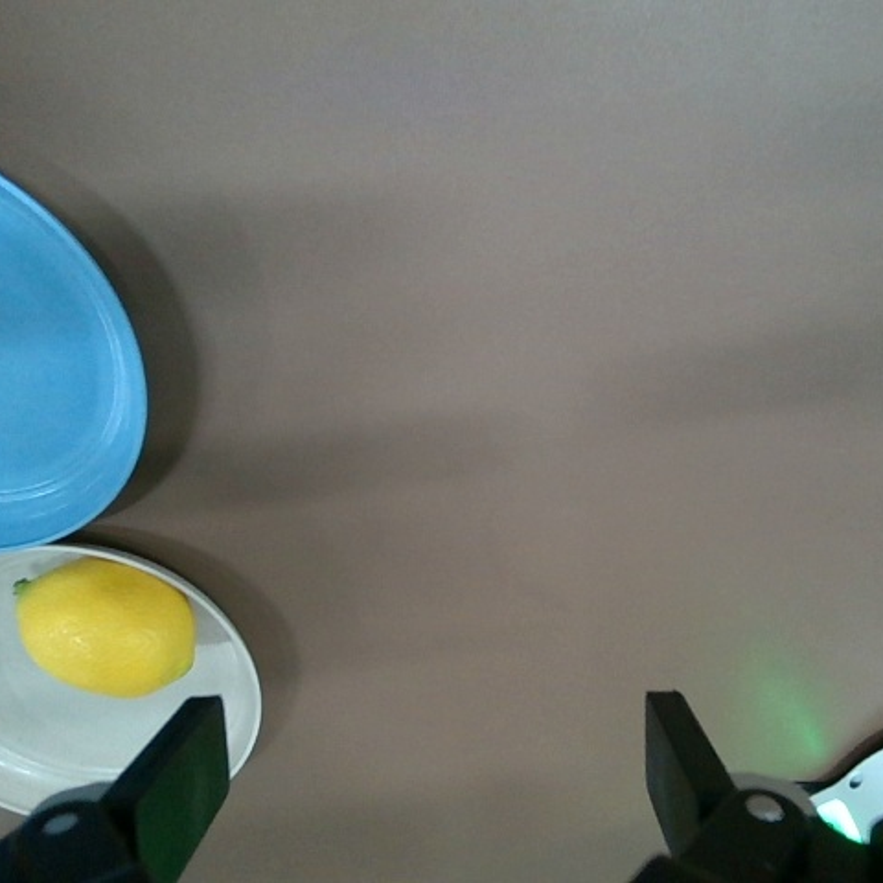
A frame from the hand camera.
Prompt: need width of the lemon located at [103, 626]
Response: Around 8.6 centimeters, I'd say.

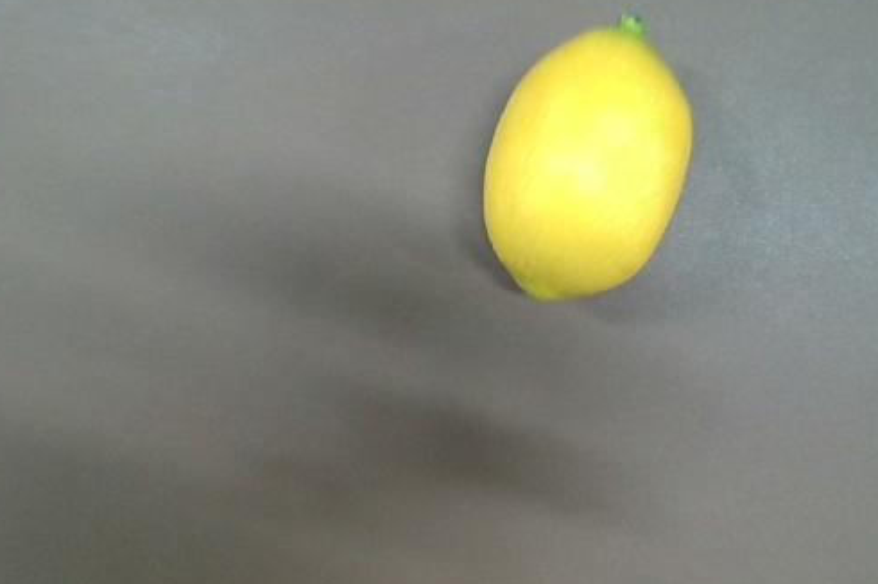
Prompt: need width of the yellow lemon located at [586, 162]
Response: Around 6.8 centimeters, I'd say.

